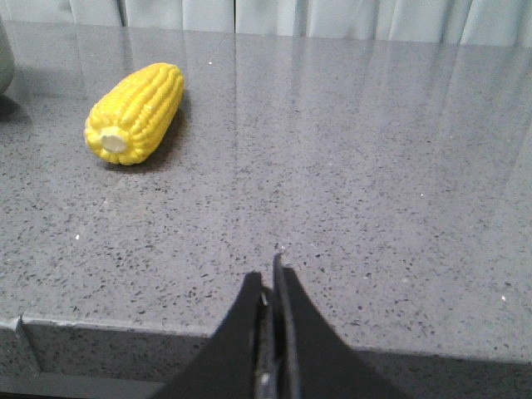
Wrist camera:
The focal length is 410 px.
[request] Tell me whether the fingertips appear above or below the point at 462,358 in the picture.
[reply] above
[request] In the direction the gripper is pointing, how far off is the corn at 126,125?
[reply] roughly 17.6 cm
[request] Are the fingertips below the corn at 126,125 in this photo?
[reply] yes
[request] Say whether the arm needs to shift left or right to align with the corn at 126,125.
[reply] left
